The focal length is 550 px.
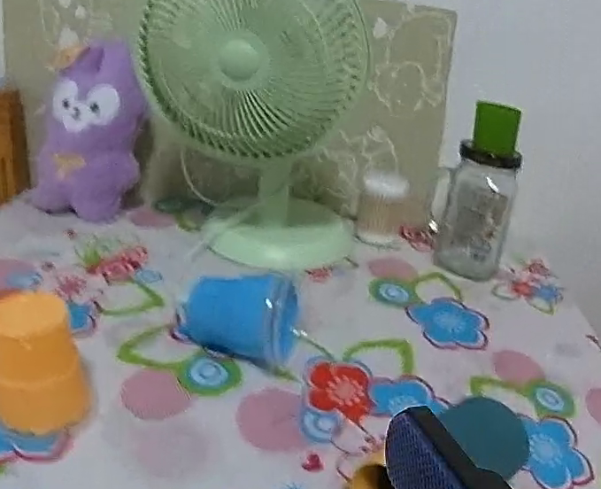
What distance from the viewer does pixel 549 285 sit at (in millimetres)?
608

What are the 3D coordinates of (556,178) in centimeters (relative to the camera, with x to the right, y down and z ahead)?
(36.0, -8.9, 69.4)

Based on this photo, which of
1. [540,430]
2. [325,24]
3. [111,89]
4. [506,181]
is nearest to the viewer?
[540,430]

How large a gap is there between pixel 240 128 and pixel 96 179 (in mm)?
224

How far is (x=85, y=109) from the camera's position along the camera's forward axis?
593 millimetres

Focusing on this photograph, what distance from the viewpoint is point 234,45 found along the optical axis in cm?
43.4

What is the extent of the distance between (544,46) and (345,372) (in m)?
0.499

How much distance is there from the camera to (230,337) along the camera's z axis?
1.304 ft

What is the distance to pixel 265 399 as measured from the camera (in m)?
0.376

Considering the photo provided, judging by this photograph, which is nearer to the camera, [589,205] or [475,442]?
[475,442]

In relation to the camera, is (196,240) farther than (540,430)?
Yes

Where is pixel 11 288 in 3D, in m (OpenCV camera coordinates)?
(-0.269, 0.042, 0.458)

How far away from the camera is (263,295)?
15.20 inches

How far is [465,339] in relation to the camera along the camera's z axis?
0.483 meters

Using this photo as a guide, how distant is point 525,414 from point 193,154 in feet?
1.673

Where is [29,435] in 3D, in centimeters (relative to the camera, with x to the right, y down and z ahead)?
(-16.9, 12.5, 30.4)

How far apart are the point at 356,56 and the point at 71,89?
0.358 metres

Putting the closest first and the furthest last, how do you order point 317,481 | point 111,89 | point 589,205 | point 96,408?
point 317,481
point 96,408
point 111,89
point 589,205

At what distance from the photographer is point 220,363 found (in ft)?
1.342

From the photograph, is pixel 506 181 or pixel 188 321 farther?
pixel 506 181

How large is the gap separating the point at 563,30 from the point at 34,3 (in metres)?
0.701

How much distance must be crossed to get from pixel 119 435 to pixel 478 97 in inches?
22.58

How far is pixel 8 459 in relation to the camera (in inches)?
11.08
